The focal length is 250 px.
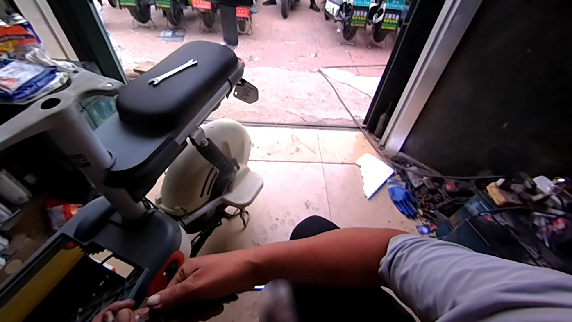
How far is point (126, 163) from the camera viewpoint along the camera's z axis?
0.464 m

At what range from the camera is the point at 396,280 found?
332mm

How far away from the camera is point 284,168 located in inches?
48.84

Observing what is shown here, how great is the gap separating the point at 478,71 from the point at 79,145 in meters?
1.200

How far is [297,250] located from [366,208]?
2.756 feet

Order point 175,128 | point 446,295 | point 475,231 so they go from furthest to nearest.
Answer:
point 475,231 → point 175,128 → point 446,295

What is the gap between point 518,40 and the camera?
804 millimetres

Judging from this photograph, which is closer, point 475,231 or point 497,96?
point 475,231

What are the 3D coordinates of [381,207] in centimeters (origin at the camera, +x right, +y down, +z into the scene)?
(44.3, 21.7, 113.8)

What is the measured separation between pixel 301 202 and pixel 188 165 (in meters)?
0.568

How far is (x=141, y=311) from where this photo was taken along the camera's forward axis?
32.3 centimetres

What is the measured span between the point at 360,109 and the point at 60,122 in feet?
5.408

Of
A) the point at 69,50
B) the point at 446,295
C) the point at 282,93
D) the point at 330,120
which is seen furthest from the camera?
the point at 282,93

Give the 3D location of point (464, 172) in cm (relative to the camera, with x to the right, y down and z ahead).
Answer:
(80.0, 5.1, 110.5)

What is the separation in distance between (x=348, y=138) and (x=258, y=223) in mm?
748

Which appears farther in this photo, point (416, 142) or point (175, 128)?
point (416, 142)

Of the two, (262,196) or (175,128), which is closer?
(175,128)

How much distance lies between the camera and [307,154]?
4.340ft

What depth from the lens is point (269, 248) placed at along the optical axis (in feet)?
1.193

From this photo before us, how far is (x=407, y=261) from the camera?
1.069 ft

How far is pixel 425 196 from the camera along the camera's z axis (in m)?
1.154

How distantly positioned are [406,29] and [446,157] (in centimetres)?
61.4

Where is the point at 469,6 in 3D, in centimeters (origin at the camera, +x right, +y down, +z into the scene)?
(60.8, -51.2, 81.4)
